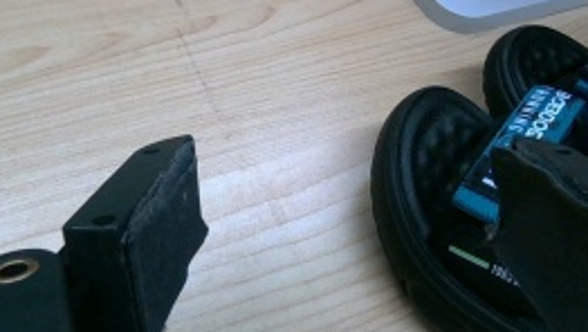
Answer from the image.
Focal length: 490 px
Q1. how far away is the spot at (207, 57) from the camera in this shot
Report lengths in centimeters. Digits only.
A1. 24.8

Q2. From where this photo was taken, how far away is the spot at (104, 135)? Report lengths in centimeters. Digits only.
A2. 21.3

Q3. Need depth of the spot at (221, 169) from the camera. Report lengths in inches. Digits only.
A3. 8.3

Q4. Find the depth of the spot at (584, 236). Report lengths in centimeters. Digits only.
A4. 7.6

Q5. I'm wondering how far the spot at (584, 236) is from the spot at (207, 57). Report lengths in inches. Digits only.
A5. 8.1

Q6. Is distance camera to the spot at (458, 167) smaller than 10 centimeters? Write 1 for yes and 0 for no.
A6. 0

